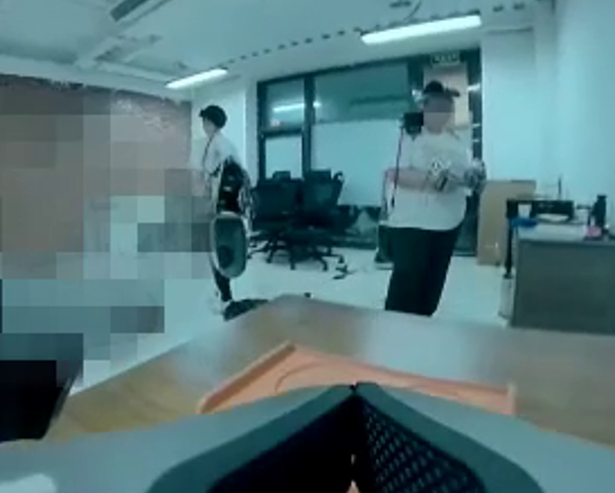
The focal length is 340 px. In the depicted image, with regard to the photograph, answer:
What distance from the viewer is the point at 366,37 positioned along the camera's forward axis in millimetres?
3059

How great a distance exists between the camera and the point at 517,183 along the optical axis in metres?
3.034

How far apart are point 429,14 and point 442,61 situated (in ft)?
2.076

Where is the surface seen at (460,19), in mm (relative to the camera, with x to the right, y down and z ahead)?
(1354, -2100, 2544)

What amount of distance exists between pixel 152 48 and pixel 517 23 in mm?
4570

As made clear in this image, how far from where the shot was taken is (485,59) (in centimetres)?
317.0

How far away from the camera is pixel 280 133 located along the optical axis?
5.046m

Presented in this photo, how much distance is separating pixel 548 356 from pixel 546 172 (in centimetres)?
317.7

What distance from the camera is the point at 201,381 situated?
17.60 inches

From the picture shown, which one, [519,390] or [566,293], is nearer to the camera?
[519,390]

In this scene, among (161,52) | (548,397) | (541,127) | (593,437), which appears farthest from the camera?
(161,52)

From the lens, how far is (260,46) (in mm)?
4279

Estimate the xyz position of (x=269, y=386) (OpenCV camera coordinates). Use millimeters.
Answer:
(-38, 131, 313)

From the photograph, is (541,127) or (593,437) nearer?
(593,437)

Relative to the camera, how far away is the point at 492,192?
3.191 m

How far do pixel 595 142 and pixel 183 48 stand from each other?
15.823 ft

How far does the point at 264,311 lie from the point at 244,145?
486.3 centimetres

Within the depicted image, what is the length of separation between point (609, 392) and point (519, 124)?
3662 millimetres

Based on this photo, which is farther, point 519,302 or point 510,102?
point 510,102

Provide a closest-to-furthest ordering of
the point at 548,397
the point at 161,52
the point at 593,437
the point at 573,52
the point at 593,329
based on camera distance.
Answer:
1. the point at 593,437
2. the point at 548,397
3. the point at 593,329
4. the point at 573,52
5. the point at 161,52

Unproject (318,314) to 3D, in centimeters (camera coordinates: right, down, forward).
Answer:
(2.0, 13.2, 66.0)

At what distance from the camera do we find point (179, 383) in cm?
44.1

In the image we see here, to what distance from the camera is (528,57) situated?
9.534 ft
